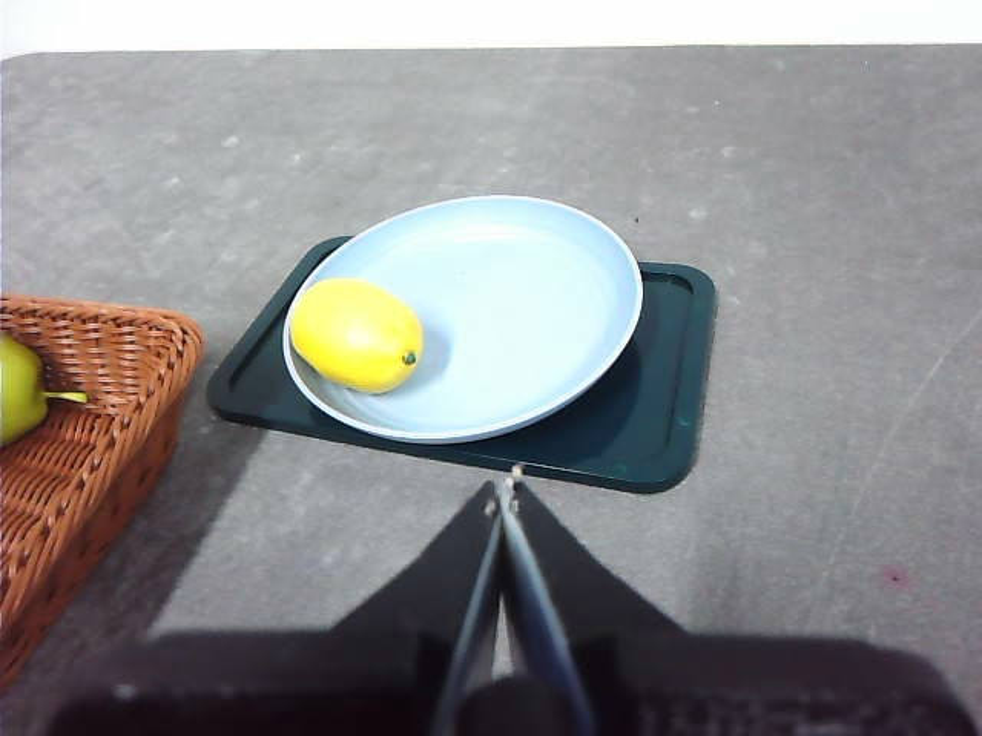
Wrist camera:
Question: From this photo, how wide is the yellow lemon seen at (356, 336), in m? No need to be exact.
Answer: 0.07 metres.

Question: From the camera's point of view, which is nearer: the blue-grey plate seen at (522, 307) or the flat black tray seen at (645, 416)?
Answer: The flat black tray.

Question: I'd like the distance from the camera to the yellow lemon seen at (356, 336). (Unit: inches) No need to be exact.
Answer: 13 inches.

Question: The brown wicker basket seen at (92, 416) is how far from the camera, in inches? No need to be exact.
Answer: 15 inches.

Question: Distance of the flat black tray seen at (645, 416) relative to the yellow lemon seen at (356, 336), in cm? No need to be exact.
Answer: 15 centimetres.

